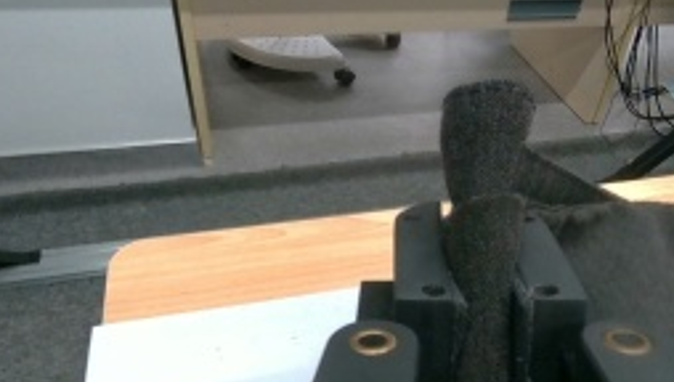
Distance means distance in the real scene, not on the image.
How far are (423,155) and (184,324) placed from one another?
49.64 inches

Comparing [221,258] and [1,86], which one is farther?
[1,86]

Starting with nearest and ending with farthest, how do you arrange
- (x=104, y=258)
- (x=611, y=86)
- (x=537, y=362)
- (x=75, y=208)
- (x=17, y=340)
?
(x=537, y=362), (x=17, y=340), (x=104, y=258), (x=75, y=208), (x=611, y=86)

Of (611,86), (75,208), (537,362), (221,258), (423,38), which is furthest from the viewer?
(423,38)

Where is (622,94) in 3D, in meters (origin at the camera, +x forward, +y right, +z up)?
(1.672, 0.867, 0.296)

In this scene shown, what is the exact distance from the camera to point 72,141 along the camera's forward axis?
1405 millimetres

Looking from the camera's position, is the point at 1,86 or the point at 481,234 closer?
the point at 481,234

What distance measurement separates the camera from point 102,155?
5.040 ft

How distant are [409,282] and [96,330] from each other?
33.2 cm

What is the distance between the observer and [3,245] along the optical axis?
1.284 m

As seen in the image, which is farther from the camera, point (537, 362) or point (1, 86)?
point (1, 86)

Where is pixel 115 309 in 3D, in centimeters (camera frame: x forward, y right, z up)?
(41.1, -15.0, -8.2)

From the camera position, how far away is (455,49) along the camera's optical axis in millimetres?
2104

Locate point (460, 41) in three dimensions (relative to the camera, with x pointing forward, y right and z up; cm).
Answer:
(215.9, 47.0, 56.5)

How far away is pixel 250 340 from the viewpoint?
36.5cm

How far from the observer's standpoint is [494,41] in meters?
2.177

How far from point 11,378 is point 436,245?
1.144m

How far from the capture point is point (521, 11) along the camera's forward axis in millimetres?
1460

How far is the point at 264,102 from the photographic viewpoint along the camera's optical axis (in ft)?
5.787

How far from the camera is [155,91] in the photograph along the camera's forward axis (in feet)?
4.500

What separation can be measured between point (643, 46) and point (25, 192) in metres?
1.672

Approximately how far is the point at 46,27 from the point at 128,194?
39.2cm

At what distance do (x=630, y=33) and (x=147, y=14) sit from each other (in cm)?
124.4
